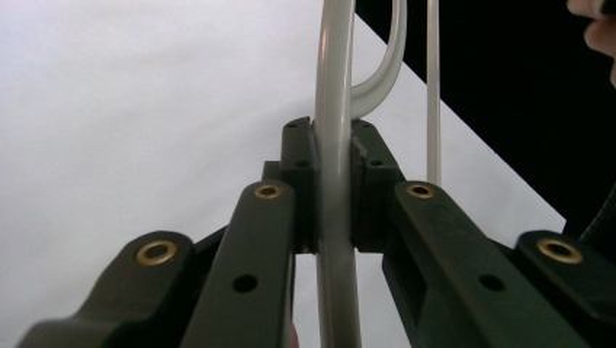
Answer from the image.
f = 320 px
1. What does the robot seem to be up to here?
It seems to be gripping and holding a pale, tube-like object.
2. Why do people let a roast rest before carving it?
Resting helps the meat keep more of its juices when it is cut.
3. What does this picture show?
It shows a dark two-jawed gripper holding a long, glossy, pale piece above a white surface.
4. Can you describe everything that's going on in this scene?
A dark gripper with brass-ringed joints is closed around a glossy, pale tube-like piece. Behind it are a curved pale piece and a thin pale rod, over a plain white surface. The upper right is black, with what look like a person's fingertips at the edge.
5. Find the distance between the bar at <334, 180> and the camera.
Somewhere near 0.096 metres.
